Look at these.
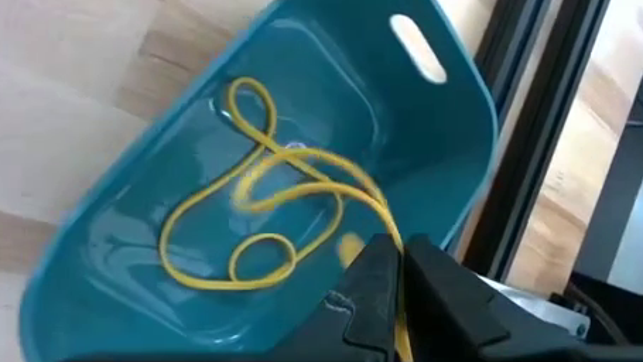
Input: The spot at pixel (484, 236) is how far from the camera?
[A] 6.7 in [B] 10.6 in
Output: B
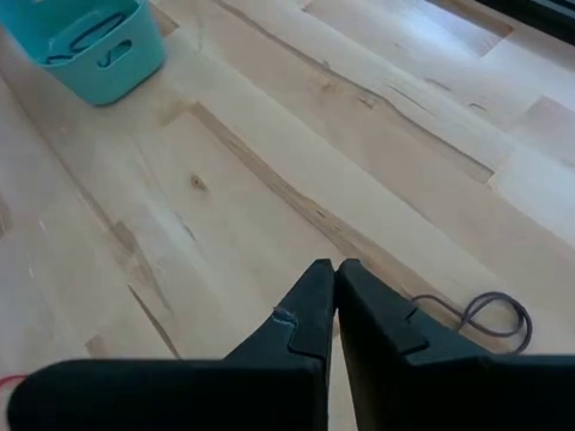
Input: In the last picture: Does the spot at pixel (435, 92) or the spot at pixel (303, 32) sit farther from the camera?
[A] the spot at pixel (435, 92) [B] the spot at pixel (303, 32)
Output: B
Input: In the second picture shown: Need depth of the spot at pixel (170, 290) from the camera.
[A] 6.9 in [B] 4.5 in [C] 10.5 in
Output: C
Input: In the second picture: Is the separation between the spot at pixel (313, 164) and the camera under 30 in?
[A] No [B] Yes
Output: B
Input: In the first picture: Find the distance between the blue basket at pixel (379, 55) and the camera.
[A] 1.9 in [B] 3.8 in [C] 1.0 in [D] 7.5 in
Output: D
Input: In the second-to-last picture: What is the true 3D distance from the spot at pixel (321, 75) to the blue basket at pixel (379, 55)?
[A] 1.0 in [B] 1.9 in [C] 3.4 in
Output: A
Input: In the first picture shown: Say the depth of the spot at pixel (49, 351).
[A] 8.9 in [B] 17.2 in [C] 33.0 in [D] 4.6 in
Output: D
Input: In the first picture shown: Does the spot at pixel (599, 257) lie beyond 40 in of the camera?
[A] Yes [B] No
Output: A
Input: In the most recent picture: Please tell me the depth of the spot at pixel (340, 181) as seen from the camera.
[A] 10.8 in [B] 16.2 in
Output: A
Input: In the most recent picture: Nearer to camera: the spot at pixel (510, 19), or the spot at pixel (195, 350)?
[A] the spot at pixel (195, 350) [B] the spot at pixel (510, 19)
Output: A
